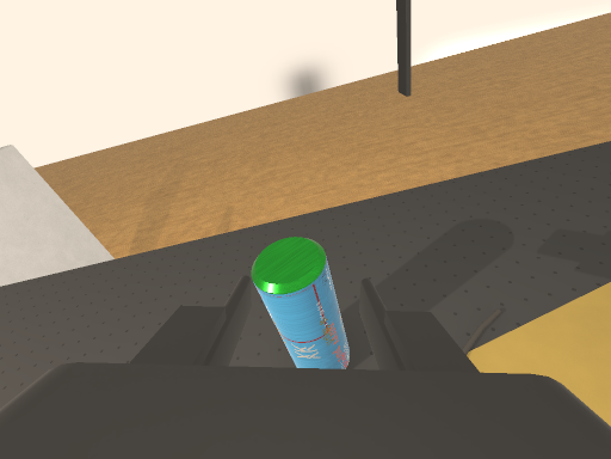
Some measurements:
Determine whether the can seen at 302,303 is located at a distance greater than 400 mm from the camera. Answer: no
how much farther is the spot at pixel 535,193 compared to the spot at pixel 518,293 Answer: 108 mm
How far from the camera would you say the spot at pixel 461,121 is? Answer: 2147 mm
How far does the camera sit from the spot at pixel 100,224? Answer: 2173 mm
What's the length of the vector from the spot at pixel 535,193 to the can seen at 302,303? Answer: 391 mm
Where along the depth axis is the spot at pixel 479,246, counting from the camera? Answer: 329 mm
